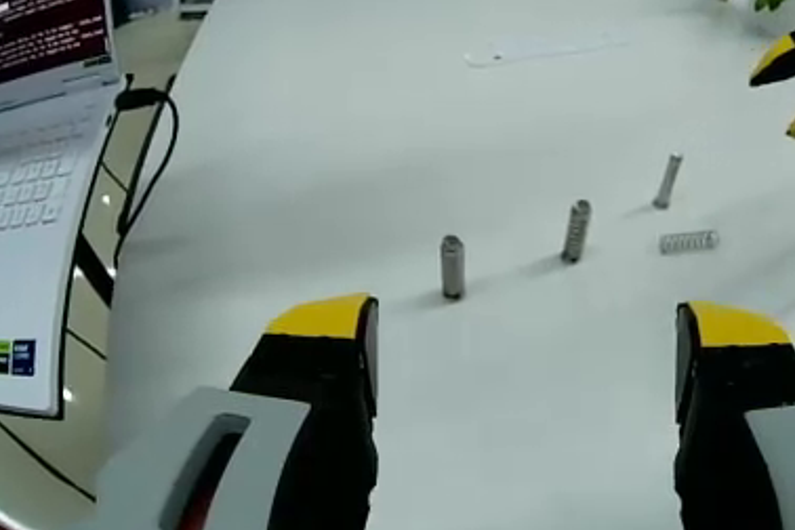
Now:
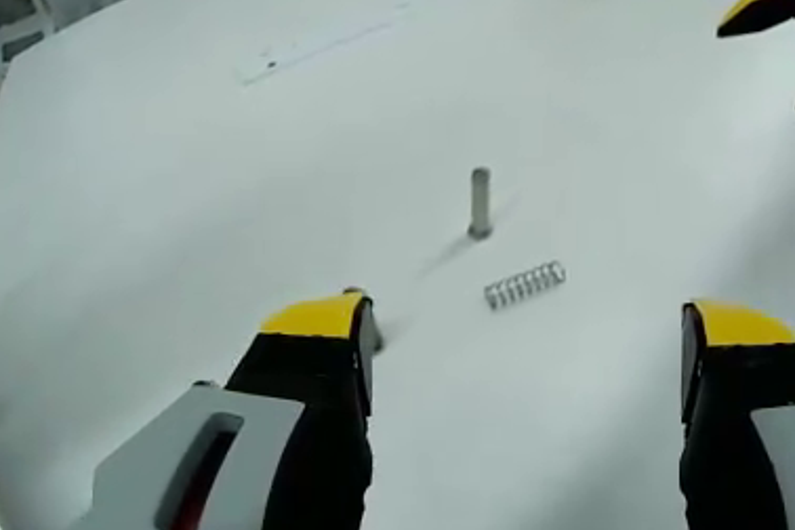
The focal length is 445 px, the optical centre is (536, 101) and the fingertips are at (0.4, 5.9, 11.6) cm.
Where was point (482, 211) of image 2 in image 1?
[668, 188]
